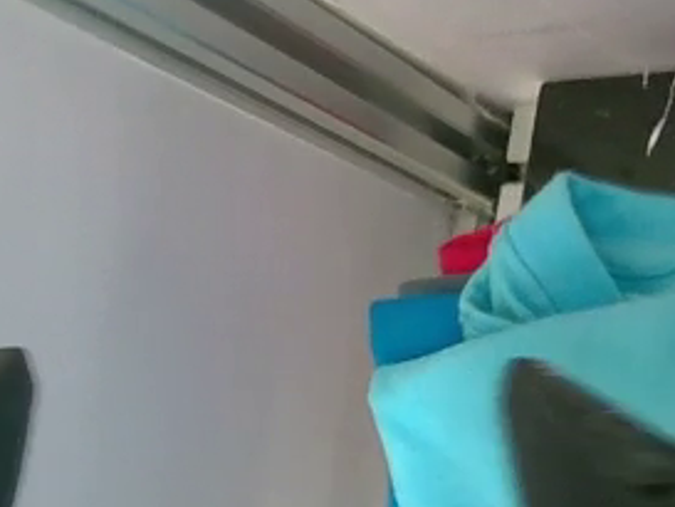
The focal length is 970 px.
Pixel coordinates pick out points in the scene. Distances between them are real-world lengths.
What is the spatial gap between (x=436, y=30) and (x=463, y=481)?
0.457ft

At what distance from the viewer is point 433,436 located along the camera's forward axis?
22.7 centimetres

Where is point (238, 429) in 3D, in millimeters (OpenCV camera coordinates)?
(-30, 53, 290)

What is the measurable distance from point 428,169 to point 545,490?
0.216 m

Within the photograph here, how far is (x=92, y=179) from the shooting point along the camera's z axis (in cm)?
25.0

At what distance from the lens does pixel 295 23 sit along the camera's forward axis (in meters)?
0.279

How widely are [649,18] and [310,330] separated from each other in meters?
0.137

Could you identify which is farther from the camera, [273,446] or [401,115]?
[401,115]

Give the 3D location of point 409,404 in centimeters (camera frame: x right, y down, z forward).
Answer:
(1.7, 3.6, 23.2)

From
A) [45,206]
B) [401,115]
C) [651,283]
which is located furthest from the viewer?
[401,115]

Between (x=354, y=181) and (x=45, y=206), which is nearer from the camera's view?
(x=45, y=206)

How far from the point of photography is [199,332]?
27.8cm

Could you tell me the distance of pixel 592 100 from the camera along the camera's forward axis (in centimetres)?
31.1

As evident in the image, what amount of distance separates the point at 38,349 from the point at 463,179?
175 millimetres

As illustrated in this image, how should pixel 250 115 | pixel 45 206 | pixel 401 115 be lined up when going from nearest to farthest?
pixel 45 206 < pixel 250 115 < pixel 401 115

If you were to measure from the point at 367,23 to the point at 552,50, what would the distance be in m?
0.057

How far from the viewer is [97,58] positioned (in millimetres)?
250

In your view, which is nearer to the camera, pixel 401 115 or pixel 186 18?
pixel 186 18

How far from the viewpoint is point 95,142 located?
0.251m

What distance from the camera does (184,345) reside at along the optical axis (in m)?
0.275

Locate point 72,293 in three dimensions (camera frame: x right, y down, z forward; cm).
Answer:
(-6.9, 1.0, 24.7)

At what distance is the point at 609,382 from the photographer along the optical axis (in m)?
0.198

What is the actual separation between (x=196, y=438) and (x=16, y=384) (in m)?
0.141
